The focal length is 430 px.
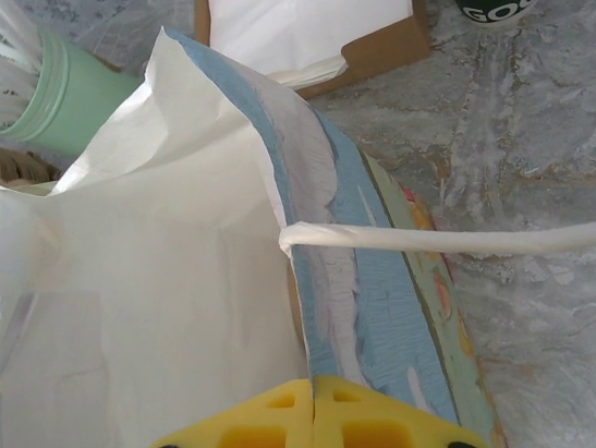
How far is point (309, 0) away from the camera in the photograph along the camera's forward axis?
379mm

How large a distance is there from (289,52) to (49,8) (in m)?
0.442

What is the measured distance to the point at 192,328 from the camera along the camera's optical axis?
230 millimetres

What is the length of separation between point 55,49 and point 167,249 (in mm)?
273

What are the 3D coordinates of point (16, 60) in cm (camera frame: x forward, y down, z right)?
(35.6, -13.4, -23.1)

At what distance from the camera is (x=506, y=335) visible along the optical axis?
29.3 cm

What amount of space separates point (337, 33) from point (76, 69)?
0.786 ft

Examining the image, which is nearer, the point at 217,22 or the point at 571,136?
the point at 571,136

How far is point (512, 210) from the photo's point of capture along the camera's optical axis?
304 mm

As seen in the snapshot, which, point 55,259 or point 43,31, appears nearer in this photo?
point 55,259

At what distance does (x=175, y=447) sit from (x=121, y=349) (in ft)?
0.464

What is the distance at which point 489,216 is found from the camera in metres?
0.312

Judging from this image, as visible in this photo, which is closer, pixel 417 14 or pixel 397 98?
pixel 417 14

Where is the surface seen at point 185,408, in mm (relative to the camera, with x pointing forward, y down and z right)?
(209, 92, -56)

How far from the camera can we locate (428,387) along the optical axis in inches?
6.27

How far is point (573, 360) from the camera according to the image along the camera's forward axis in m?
0.270

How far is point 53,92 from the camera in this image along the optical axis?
0.380 meters

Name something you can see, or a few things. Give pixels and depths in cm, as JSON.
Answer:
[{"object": "paper bag", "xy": [155, 291], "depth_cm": 21.3}]
